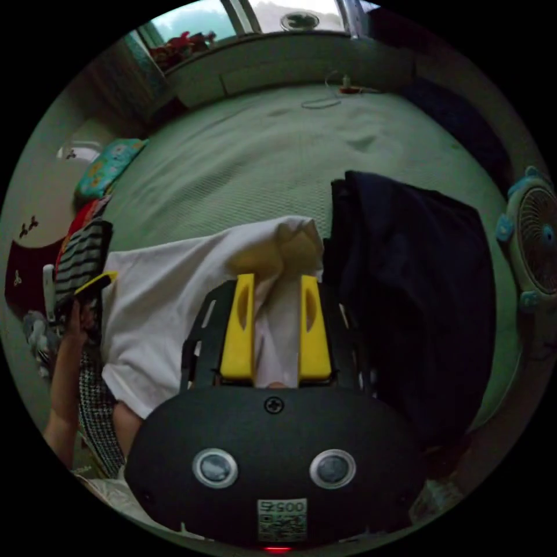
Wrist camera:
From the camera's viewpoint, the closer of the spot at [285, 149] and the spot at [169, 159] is the spot at [285, 149].
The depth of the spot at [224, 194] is 13.3 in.
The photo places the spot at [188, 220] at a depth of 13.4 in.
